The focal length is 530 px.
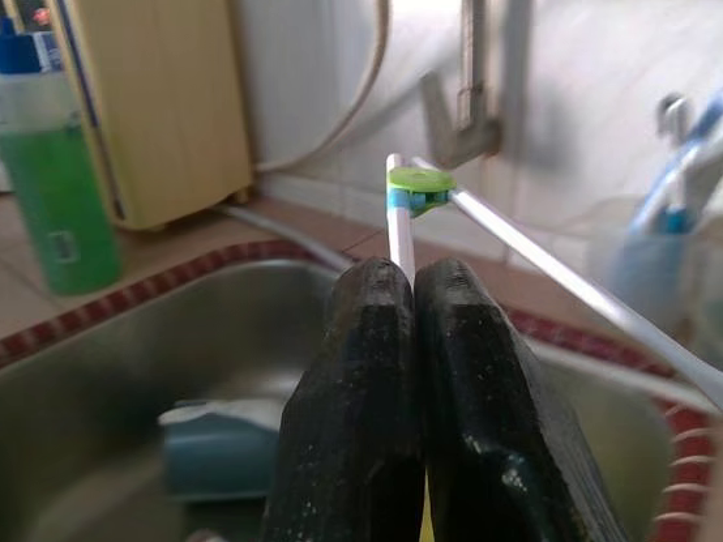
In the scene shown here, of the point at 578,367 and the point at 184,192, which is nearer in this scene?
the point at 578,367

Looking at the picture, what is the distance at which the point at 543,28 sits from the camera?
0.353m

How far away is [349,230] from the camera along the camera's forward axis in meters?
0.521

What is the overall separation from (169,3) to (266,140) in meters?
0.166

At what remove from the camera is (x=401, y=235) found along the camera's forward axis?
5.64 inches

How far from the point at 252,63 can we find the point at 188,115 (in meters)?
0.099

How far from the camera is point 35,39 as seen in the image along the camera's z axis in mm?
371

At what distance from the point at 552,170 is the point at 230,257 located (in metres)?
0.291

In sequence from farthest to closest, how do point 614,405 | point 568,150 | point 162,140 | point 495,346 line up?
point 162,140 > point 568,150 > point 614,405 > point 495,346

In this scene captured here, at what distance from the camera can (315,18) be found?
47.7 cm

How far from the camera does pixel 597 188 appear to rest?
0.371 m

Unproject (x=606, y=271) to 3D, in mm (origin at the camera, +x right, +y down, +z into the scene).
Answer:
(154, 0, 328)

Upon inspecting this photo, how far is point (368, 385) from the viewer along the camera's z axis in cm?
6.1

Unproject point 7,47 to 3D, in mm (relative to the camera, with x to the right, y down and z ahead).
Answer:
(-245, -155, 362)

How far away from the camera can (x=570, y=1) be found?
336 millimetres

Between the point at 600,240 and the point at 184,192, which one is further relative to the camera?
the point at 184,192

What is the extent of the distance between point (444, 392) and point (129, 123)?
1.522 ft

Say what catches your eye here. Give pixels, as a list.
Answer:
- green band (413, 180)
